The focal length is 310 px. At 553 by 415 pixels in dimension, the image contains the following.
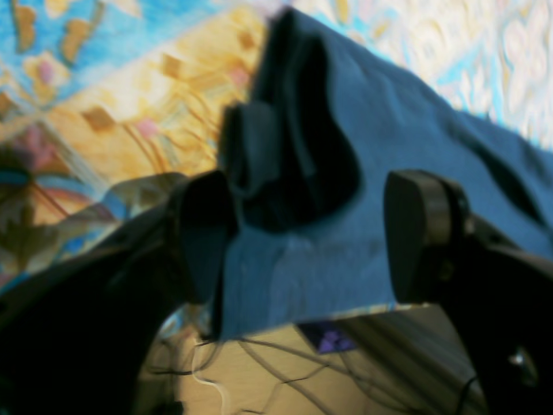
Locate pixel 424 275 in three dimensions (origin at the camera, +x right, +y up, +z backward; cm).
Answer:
(4.0, -1.8, -7.9)

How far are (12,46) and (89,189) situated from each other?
50 mm

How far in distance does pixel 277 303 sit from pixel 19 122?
13.1 centimetres

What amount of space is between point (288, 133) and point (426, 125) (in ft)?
0.31

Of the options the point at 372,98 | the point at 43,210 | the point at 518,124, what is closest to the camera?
the point at 43,210

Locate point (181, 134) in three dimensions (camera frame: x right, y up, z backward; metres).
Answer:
(-0.039, 0.030, -0.136)

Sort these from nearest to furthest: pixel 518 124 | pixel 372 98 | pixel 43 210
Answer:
pixel 43 210 → pixel 372 98 → pixel 518 124

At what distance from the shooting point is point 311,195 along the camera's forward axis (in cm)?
14.7

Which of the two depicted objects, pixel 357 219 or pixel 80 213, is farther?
pixel 357 219

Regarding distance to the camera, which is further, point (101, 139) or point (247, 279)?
point (247, 279)

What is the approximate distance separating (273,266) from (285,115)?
75 millimetres

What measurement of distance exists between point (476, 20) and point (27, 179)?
0.27 metres

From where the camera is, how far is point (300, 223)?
149mm

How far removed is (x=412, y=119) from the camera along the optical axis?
17.1cm

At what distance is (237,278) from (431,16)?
0.632 feet

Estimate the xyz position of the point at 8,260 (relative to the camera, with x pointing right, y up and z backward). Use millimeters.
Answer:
(-93, -19, -121)

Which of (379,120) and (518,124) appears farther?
(518,124)

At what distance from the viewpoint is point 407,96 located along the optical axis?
0.579 ft

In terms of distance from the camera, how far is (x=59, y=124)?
119 mm

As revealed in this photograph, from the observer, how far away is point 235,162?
13.2 centimetres

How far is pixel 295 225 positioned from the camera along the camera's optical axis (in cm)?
14.9

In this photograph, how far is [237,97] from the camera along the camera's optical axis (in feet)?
0.47

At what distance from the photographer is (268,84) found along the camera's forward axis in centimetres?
13.8
